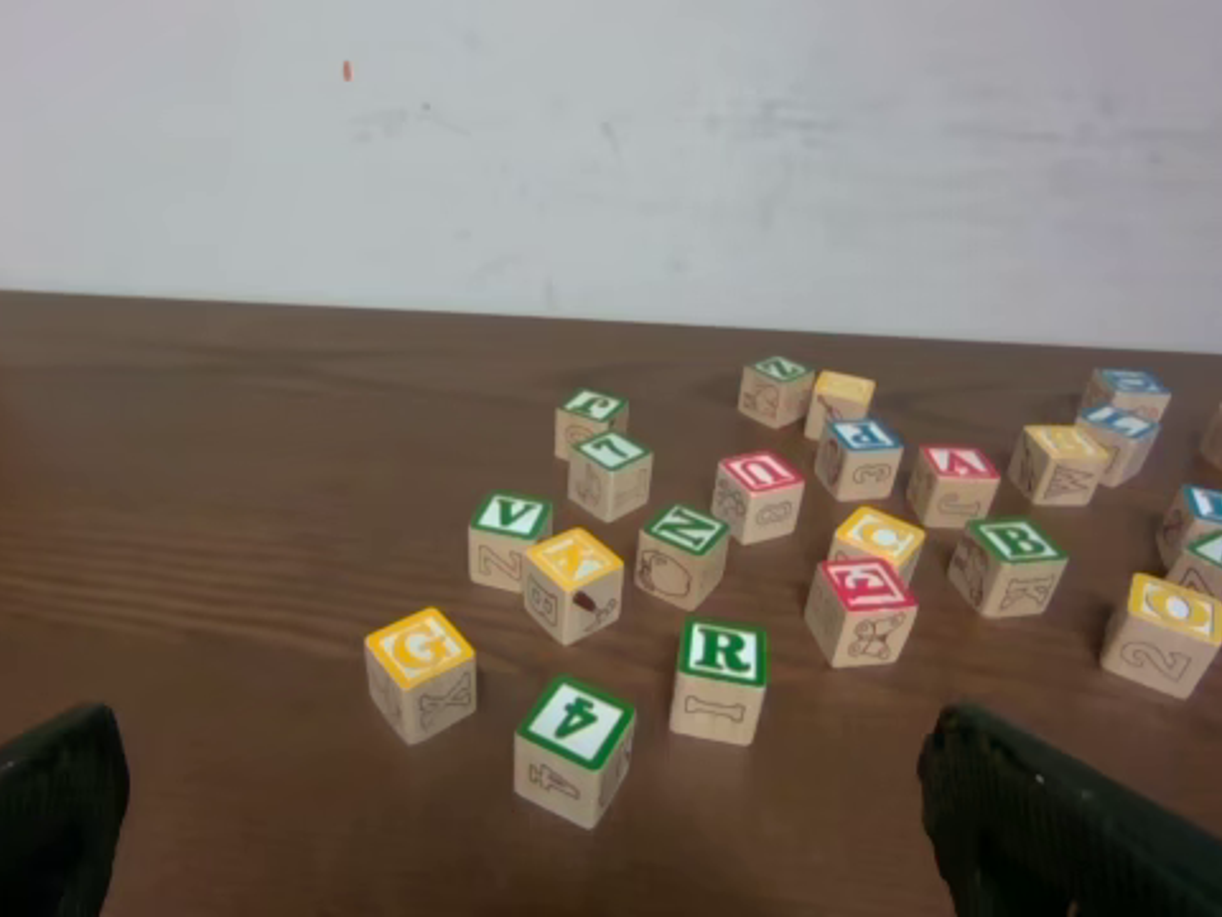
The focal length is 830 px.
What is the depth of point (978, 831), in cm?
8.5
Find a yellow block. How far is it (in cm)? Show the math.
Location: (418, 648)
Edge pixels: (382, 664), (453, 631)
Size in pixels = √((453 − 382)² + (664 − 631)²) = 78 px
True size ≈ 2.8 cm
Depth = focal length × true size / size in pixels = 830 × 2.8 / 78 = 29.8 cm
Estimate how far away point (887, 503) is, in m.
0.42
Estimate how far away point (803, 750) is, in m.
0.29
